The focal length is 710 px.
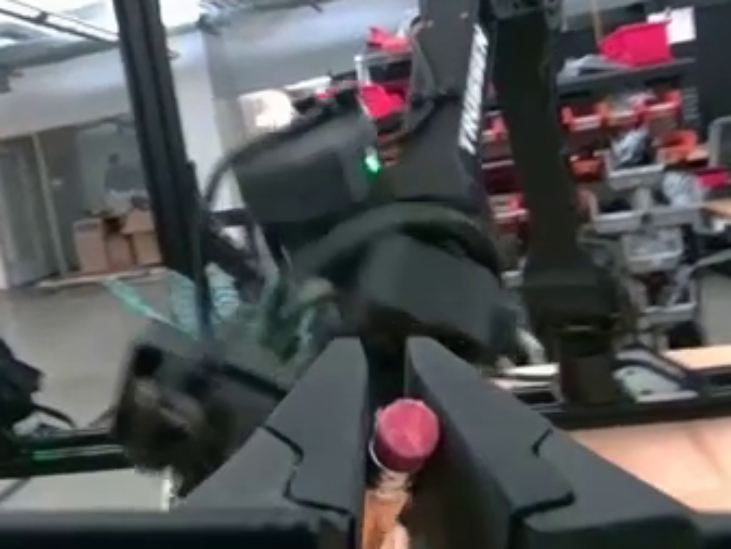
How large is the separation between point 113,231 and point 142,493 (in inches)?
181.08

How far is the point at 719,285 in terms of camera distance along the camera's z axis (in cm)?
392.6

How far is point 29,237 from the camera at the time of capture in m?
4.912

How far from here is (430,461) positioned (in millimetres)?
84

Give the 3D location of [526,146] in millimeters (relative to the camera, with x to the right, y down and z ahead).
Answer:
(128, -104, 575)

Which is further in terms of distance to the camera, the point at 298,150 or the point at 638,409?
the point at 638,409

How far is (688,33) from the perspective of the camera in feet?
14.738

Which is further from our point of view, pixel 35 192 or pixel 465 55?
pixel 35 192

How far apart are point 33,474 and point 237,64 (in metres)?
4.596

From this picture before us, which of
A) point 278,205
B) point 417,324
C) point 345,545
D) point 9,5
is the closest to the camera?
point 345,545

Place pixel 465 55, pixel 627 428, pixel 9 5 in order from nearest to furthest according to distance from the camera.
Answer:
pixel 465 55 < pixel 627 428 < pixel 9 5

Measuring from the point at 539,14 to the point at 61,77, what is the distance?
500.3 cm

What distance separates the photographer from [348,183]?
296 millimetres

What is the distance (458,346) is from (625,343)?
1.443 ft

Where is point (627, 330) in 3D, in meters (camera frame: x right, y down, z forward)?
(0.229, 0.049, 0.639)

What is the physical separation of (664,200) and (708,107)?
9.135 feet

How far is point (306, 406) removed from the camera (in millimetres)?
80

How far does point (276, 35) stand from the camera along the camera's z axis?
16.211ft

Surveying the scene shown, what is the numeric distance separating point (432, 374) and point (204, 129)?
16.832 ft

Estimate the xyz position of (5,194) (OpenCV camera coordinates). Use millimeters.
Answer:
(-2608, -579, 4852)

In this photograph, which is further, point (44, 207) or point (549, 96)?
point (44, 207)

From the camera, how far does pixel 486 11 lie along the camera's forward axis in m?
0.461

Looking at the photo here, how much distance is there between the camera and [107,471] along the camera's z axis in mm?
725
